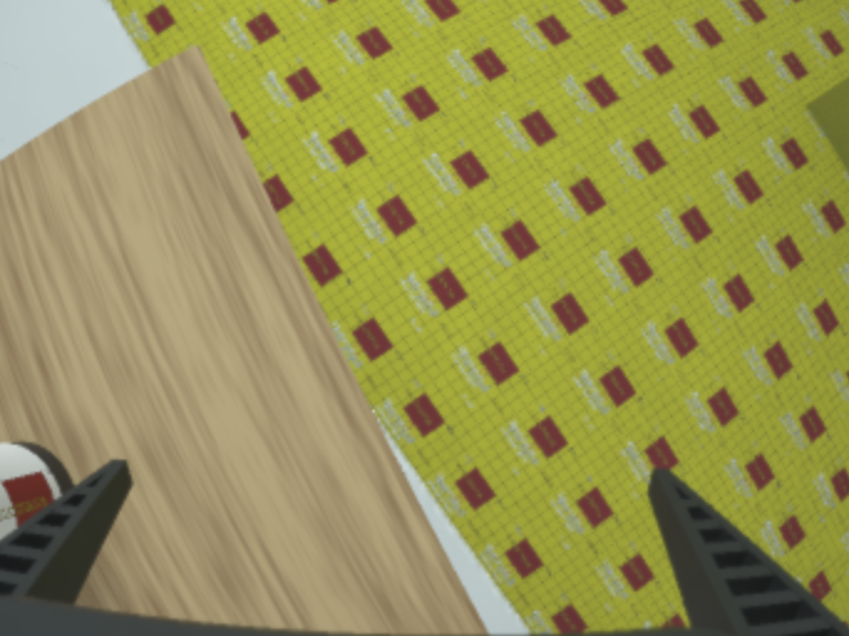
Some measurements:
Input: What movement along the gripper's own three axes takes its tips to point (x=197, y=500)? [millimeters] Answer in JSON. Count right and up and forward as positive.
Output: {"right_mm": -95, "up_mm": -103, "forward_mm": 119}
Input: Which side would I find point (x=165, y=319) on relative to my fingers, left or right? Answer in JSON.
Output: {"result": "left"}
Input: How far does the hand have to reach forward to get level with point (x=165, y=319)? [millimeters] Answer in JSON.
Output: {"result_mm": 156}
